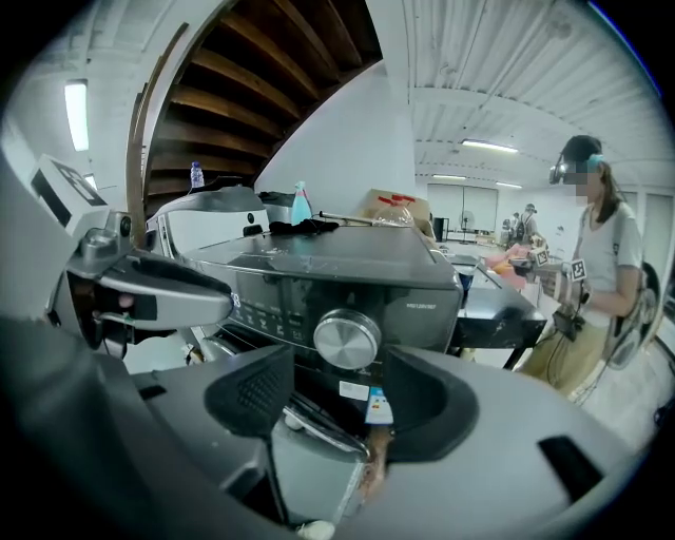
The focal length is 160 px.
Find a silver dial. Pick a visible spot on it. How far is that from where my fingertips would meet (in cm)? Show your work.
Where the fingertips would meet: at (326, 340), depth ≈ 10.7 cm
Silver dial: at (348, 338), depth ≈ 13.8 cm
Forward = object depth − fingertip depth = 13.8 − 10.7 = 3.1 cm
Right of the fingertips ≈ 1.8 cm
Down from the fingertips ≈ 1.3 cm
Distance = √(forward² + right² + down²) = √(3.1² + 1.8² + 1.3²) = 3.8 cm
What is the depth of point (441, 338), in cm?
13.0
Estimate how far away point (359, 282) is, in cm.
14.2
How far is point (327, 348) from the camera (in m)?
0.148
